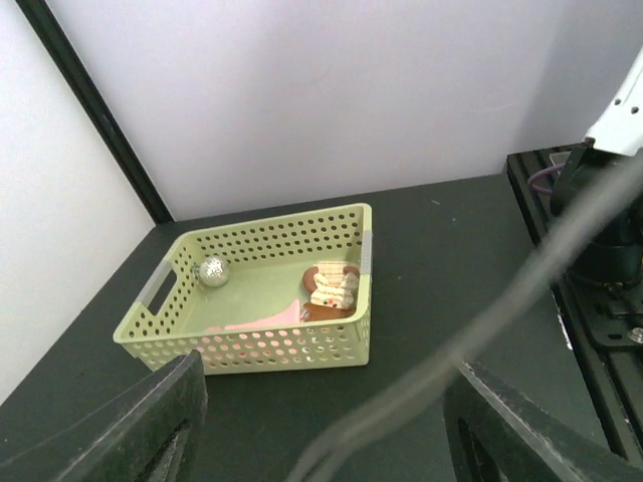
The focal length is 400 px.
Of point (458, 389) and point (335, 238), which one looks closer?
point (458, 389)

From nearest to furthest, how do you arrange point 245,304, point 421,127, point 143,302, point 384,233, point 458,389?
point 458,389, point 143,302, point 245,304, point 384,233, point 421,127

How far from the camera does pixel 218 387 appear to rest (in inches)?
17.99

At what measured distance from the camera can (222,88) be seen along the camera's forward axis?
0.699 meters

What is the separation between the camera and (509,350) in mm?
394

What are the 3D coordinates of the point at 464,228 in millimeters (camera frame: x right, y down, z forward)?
(203, -22, 563)

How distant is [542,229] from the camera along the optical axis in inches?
20.06

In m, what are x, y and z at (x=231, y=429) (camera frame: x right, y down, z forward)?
(-0.095, 0.193, 0.408)

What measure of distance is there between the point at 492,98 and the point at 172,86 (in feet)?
1.827

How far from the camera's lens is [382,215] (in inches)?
25.44

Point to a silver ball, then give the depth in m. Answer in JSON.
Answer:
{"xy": [212, 270], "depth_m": 0.582}

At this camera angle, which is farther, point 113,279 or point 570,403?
point 113,279

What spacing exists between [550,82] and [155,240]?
30.30 inches

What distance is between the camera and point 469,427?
7.9 cm

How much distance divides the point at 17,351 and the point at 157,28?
559mm

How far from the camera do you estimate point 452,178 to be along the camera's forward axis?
0.722 meters

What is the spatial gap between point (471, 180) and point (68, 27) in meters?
0.742

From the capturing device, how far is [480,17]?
0.564m

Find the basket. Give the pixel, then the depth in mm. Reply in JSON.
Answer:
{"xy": [261, 302], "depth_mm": 549}
